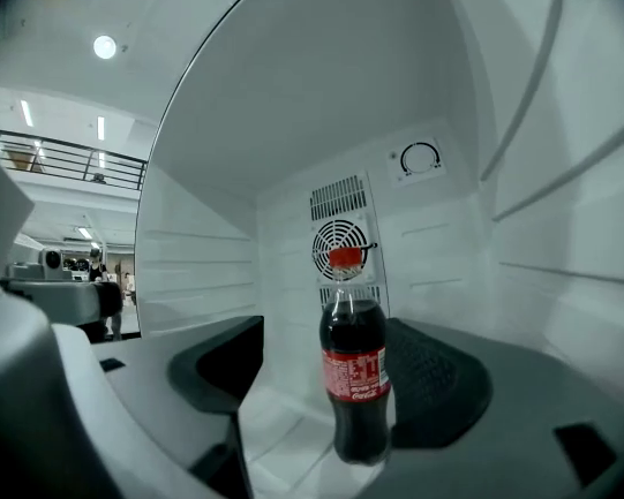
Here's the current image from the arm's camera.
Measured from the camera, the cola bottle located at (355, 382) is 4.8 in away.
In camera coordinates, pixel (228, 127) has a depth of 6.4 in.
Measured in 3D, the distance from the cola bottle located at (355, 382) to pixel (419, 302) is 4.6 in.
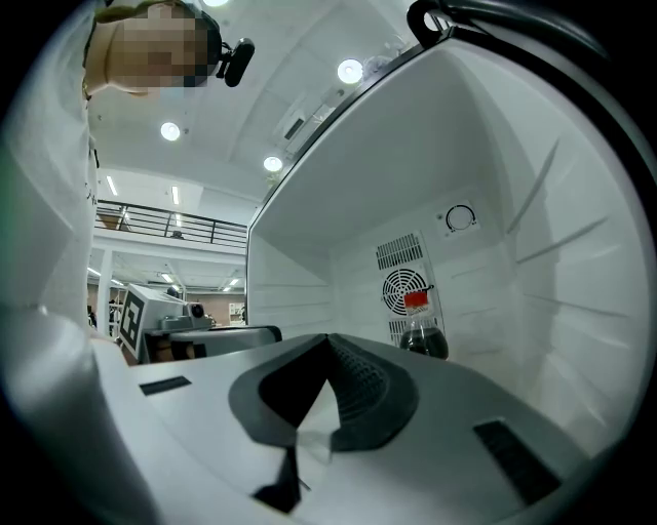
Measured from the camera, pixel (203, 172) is 119.3 in away.
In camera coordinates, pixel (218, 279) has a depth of 192.6 in.
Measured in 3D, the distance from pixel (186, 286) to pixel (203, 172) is 164.9 in.
